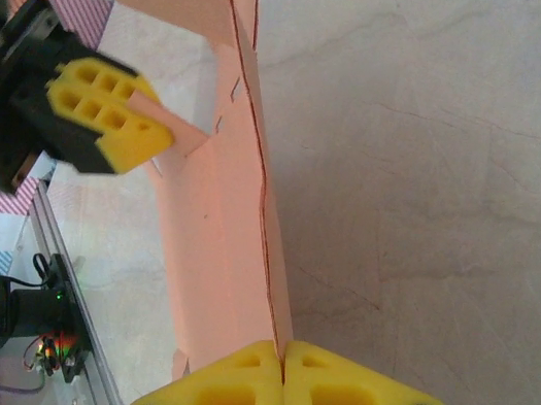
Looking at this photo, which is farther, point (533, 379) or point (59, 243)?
point (59, 243)

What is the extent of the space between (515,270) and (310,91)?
185 mm

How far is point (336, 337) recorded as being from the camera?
0.826ft

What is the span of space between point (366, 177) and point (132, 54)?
43.3cm

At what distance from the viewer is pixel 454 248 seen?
0.209 m

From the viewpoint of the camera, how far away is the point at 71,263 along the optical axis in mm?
589

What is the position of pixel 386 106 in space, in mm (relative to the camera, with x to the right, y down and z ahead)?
(73, -60, 254)

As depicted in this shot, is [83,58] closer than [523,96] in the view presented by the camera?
No

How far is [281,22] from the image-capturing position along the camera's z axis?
0.341 m

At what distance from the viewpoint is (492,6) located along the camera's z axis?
21.7cm

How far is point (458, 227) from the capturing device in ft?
0.689

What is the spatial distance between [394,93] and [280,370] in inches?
8.49

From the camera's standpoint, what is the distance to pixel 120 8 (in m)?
0.618

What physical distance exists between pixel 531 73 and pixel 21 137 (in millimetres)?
272

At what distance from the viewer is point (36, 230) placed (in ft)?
2.416

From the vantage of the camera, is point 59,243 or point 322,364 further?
point 59,243

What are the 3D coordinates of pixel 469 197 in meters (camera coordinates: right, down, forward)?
(0.104, -0.003, 0.209)
